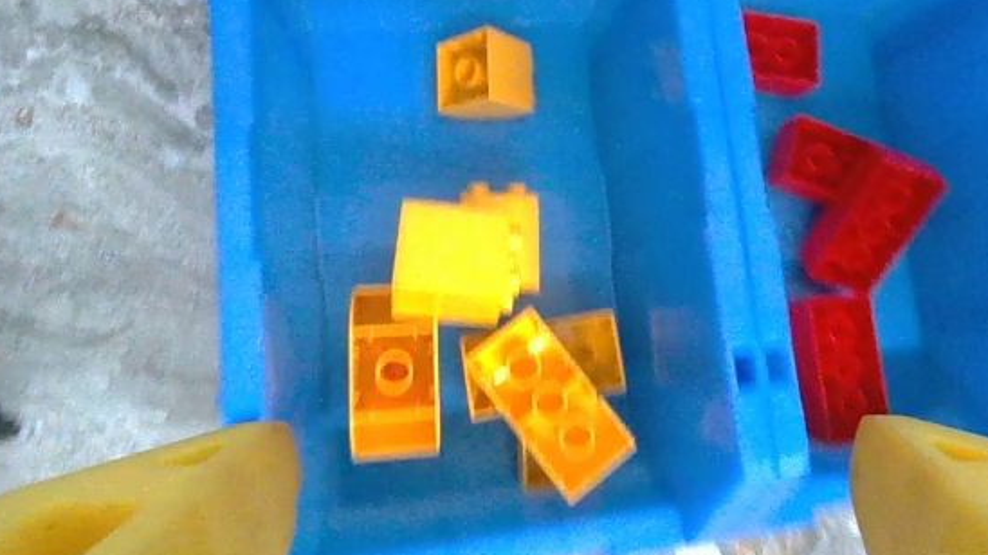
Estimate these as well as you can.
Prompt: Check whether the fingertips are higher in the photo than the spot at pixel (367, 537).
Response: Yes.

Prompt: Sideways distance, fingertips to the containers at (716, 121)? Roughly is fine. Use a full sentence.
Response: The horizontal offset in the image from the tool tip to the containers at (716, 121) is 0.05 m right.

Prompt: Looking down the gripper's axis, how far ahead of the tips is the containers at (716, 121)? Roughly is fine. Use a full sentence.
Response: The remaining forward travel before the fingers are even with the containers at (716, 121) is 0.14 m.

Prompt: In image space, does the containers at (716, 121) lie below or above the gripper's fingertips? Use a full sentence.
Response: The containers at (716, 121) appears above the gripper's fingertips in the photo.

